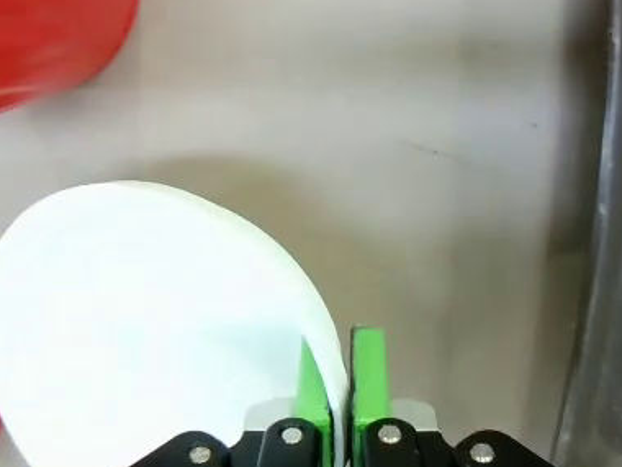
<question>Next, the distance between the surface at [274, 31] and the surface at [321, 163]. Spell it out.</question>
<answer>Four centimetres.</answer>
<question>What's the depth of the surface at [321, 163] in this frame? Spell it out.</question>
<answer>Seventeen centimetres.</answer>
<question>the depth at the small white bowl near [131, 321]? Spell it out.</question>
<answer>Seventeen centimetres.</answer>
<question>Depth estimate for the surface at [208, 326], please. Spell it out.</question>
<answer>Sixteen centimetres.</answer>
